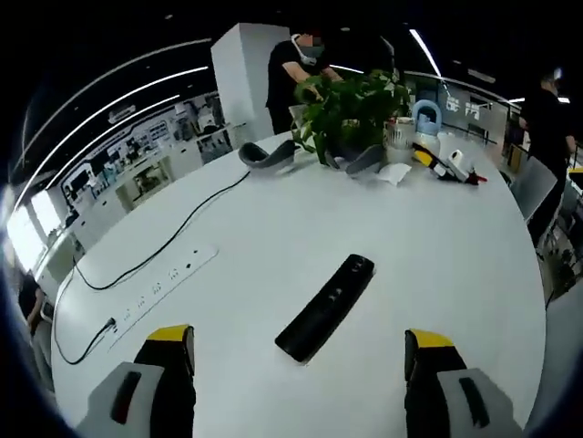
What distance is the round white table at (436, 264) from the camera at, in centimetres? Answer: 22.3 cm
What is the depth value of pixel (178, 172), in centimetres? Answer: 173.6 cm
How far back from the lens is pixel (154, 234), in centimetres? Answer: 38.6 cm
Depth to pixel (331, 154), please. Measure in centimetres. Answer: 46.7 cm
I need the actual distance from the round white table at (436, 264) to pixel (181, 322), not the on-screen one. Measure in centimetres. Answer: 36.5 cm
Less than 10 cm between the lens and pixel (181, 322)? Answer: no
